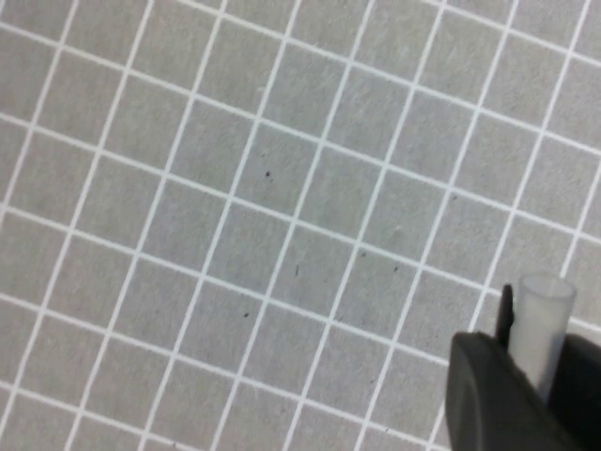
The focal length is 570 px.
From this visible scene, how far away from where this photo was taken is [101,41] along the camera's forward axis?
12.46 inches

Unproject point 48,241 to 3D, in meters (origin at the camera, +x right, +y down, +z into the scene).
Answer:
(-0.137, 0.005, 0.313)

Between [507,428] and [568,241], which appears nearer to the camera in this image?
[507,428]

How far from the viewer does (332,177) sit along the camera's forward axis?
31.9 cm

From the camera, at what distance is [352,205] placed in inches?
12.54

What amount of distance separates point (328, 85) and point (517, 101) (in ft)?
0.353

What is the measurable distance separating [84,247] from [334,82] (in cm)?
16.7

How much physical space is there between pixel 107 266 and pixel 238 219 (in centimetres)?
7.6

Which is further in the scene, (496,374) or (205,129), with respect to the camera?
(205,129)

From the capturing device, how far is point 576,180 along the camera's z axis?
0.323 metres

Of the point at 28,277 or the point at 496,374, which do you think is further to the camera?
the point at 28,277

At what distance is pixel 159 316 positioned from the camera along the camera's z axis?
31.4 cm

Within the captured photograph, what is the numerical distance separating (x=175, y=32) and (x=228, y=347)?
0.584ft

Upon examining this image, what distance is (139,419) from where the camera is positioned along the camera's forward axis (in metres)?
0.313

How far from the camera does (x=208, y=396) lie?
31.4 centimetres

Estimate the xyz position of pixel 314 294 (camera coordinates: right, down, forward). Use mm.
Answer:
(9, 35, 317)

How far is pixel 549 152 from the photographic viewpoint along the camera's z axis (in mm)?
323

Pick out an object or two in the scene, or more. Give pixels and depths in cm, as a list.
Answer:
- cap (543, 320): 9.6 cm
